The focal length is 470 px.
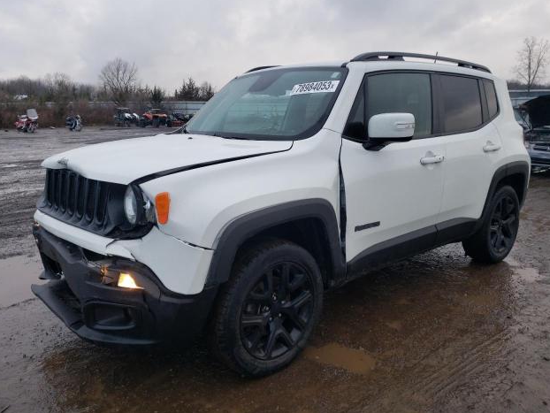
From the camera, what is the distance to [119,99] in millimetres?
48736

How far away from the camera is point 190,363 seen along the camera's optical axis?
121 inches

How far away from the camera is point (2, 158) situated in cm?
1504

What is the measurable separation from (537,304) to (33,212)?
6743 millimetres

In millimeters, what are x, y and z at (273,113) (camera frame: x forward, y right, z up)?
(3509, -10, 687)

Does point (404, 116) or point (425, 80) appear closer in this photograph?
point (404, 116)

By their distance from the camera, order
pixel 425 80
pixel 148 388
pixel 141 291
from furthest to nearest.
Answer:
1. pixel 425 80
2. pixel 148 388
3. pixel 141 291

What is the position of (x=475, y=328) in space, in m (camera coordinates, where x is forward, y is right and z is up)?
(3.55, 1.50, -0.92)

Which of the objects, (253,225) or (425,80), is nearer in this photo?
(253,225)

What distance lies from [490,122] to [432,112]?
965mm

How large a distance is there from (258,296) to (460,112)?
2.65 metres

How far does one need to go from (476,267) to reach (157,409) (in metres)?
3.60

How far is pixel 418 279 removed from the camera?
4614 millimetres

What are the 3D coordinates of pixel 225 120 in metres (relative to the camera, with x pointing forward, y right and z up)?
(3.81, -0.39, 0.69)

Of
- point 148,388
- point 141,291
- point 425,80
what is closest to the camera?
point 141,291

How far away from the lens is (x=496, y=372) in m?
2.95

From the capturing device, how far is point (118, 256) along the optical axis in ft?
8.06

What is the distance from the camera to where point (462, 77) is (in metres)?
4.37

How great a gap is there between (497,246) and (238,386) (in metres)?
3.32

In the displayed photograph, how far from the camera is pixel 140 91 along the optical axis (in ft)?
172

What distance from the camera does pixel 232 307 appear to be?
259cm

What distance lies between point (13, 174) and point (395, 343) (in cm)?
1081
